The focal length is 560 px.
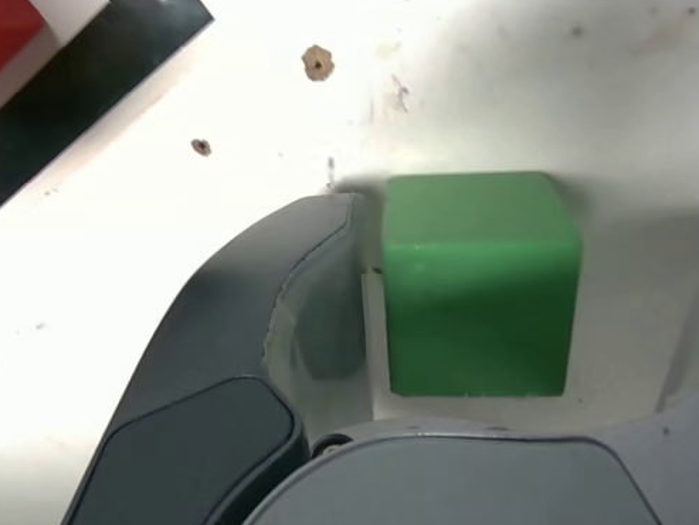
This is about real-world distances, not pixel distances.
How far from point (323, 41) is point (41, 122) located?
0.081 metres

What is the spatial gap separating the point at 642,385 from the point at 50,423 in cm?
20.5

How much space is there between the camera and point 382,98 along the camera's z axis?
5.39 inches

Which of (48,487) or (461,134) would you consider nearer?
(461,134)

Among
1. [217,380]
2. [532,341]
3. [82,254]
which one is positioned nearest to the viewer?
[217,380]

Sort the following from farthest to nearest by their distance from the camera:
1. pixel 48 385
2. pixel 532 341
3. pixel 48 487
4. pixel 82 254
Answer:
1. pixel 48 487
2. pixel 48 385
3. pixel 82 254
4. pixel 532 341

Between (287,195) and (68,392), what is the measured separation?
114mm

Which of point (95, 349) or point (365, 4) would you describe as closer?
point (365, 4)

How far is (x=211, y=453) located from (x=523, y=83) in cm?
11.0

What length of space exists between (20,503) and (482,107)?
238 mm

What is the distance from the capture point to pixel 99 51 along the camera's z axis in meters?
0.138

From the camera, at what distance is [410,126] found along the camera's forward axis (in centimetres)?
14.0

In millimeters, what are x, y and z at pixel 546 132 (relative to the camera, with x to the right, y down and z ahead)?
(49, -32, 137)

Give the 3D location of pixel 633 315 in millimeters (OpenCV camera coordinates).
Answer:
(82, 15, 159)

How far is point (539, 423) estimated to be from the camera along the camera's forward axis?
180 mm

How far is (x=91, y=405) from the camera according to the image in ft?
0.650

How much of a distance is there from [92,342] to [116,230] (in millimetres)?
45

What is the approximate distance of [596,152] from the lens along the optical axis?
5.43 inches

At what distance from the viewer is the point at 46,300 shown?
0.583 feet

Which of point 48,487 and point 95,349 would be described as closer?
point 95,349

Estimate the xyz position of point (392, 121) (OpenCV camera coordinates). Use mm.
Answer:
(11, -36, 139)

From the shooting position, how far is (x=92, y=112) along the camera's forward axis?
0.479ft

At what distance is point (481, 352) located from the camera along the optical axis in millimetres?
114
